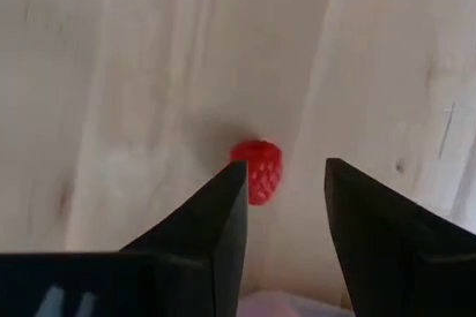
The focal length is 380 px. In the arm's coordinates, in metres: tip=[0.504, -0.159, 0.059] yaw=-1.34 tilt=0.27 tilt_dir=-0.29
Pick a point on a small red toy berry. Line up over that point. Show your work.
Small red toy berry: pixel (257, 171)
Going straight down, the gripper lands at: (263, 136)
Error right in the image ≈ -0.005 m
Error up in the image ≈ -0.012 m
Image right, in the arm's axes = (cos(yaw), sin(yaw)) = (cos(-1.34), sin(-1.34)) = (0.229, -0.973)
Image up, in the arm's axes = (-sin(yaw), cos(yaw)) = (0.973, 0.229)
Move = error right * image right + error up * image up = -0.005 * (0.229, -0.973) + (-0.012) * (0.973, 0.229) = (-0.013, 0.002) m
Goal = tip + move = (0.504, -0.159) + (-0.013, 0.002) = (0.491, -0.157) m
Distance to move = sqrt((-0.013)^2 + 0.002^2) = 0.013 m
Already lined up (within 0.02 m)? 0.013 < 0.02, so yes
